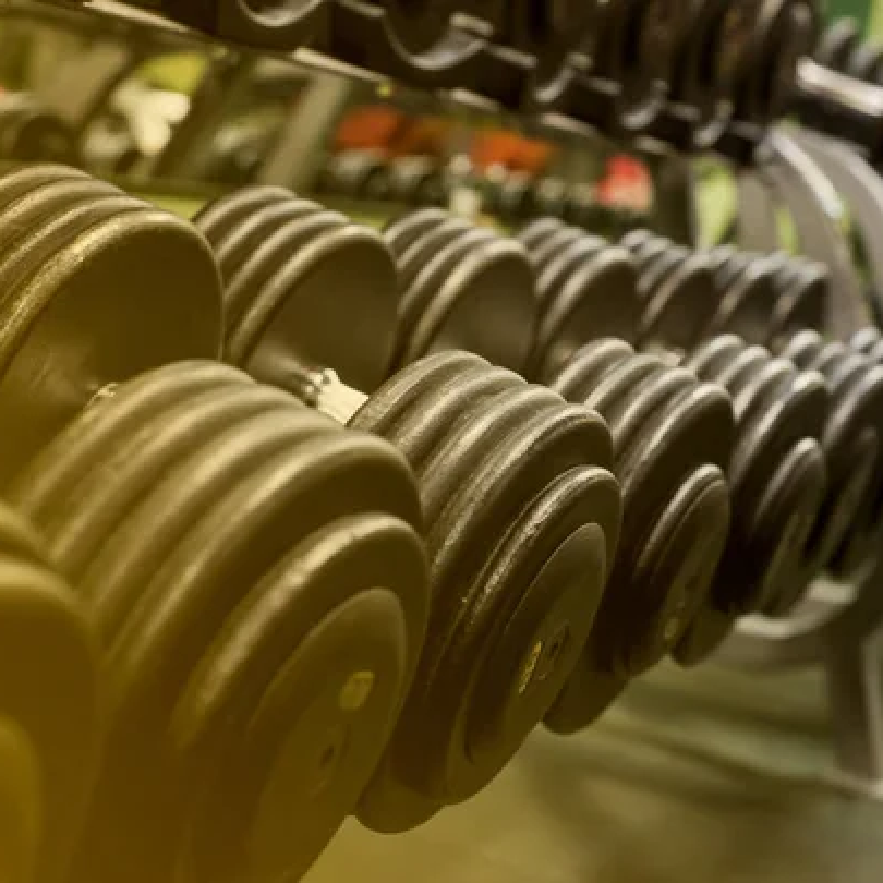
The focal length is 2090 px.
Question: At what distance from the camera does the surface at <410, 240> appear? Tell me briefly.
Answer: In this image, the depth of the surface at <410, 240> is roughly 160.0 cm.

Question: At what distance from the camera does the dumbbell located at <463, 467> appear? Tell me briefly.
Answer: In this image, the depth of the dumbbell located at <463, 467> is roughly 135.9 cm.

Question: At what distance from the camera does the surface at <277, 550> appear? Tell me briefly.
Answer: In this image, the depth of the surface at <277, 550> is roughly 123.6 cm.

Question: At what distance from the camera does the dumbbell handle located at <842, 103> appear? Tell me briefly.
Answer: In this image, the depth of the dumbbell handle located at <842, 103> is roughly 246.2 cm.

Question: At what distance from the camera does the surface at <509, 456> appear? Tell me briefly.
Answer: In this image, the depth of the surface at <509, 456> is roughly 136.3 cm.

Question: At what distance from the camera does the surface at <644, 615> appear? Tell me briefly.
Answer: In this image, the depth of the surface at <644, 615> is roughly 151.5 cm.

